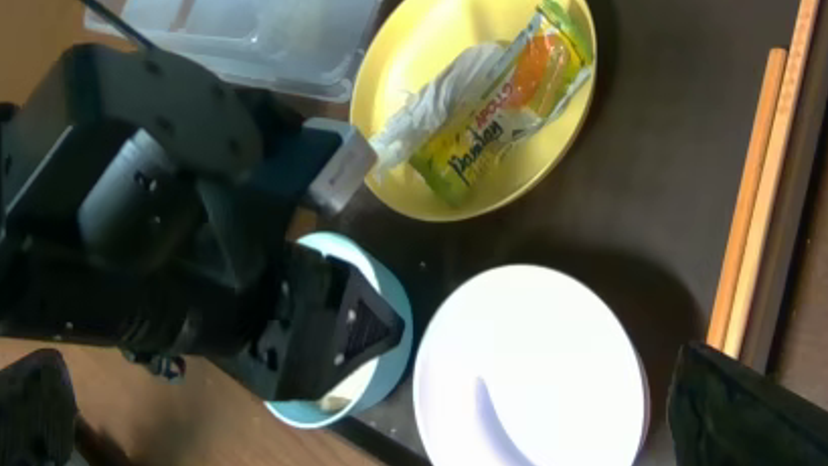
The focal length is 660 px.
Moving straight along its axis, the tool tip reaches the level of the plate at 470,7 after 38.7 centimeters.
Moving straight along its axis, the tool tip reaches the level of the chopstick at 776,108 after 22.4 centimeters.
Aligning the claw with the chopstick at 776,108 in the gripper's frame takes 19.8 centimeters to the right and 3.5 centimeters down.
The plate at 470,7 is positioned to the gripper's right.
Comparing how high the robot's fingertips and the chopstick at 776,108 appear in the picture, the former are lower.
